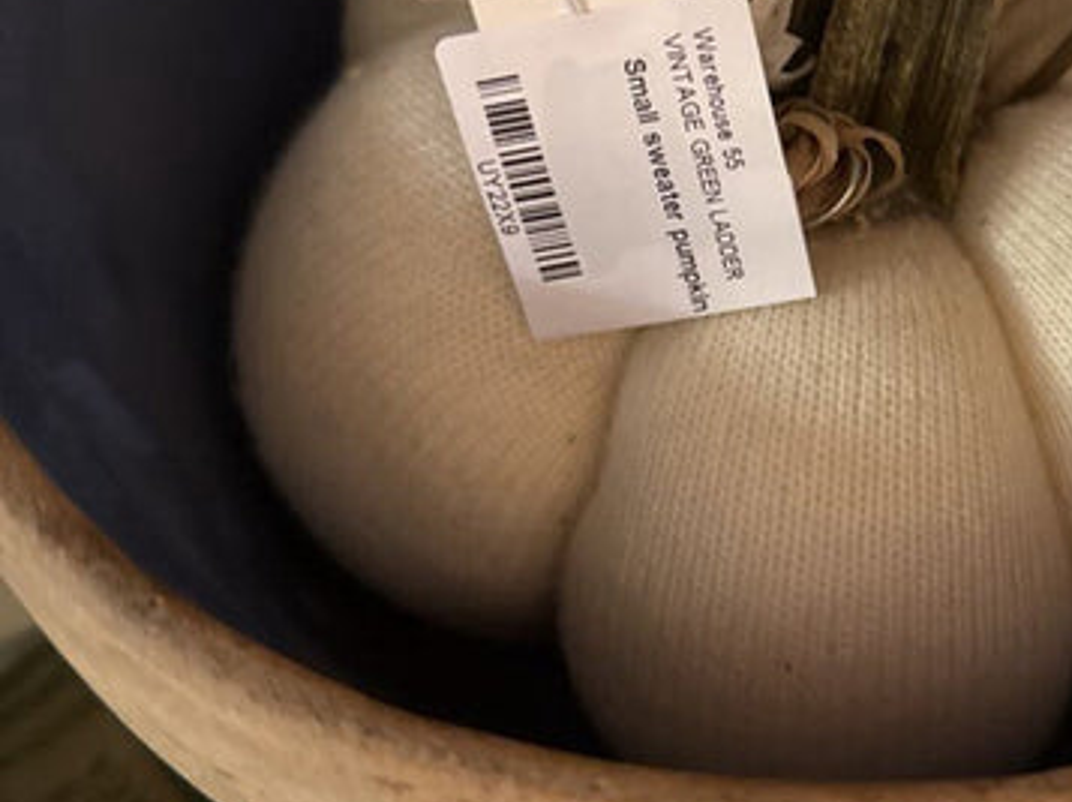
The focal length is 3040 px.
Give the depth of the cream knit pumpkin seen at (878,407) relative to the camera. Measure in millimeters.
roughly 433 mm
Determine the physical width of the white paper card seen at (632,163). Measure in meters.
roughly 0.049 m
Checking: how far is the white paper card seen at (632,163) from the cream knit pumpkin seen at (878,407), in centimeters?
roughly 4.9 cm
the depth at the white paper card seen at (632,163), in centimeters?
roughly 42.9 cm
